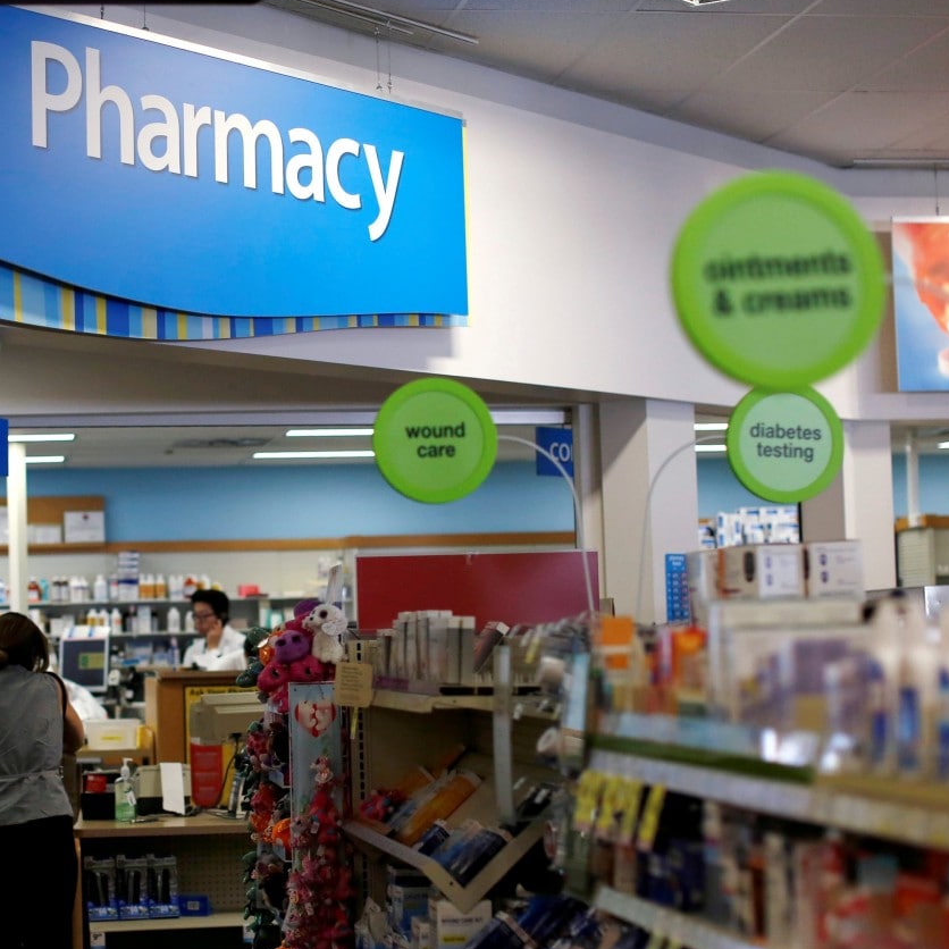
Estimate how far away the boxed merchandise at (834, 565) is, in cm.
318.0
